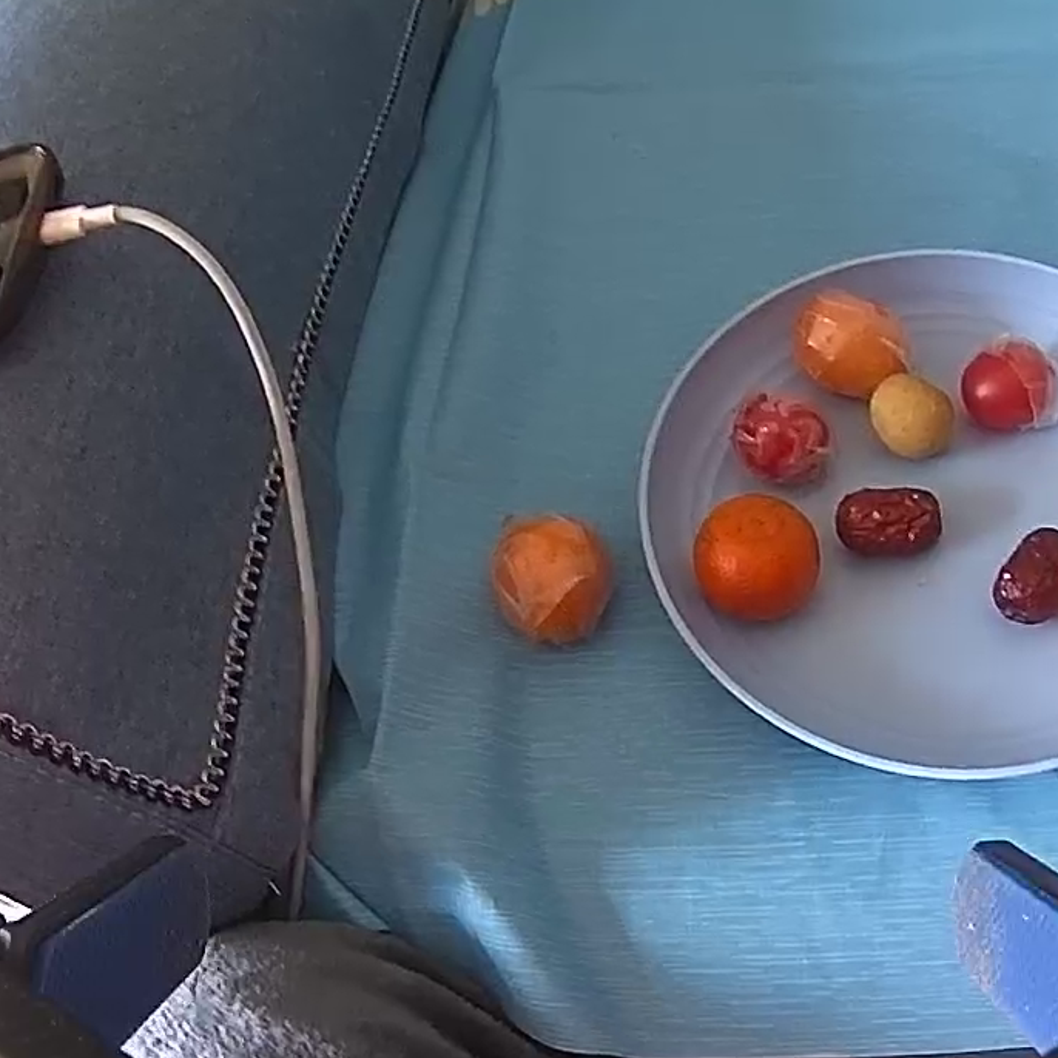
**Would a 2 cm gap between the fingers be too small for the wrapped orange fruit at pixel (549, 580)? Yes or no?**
yes

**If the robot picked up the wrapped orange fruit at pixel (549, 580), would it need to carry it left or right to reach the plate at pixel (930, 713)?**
right

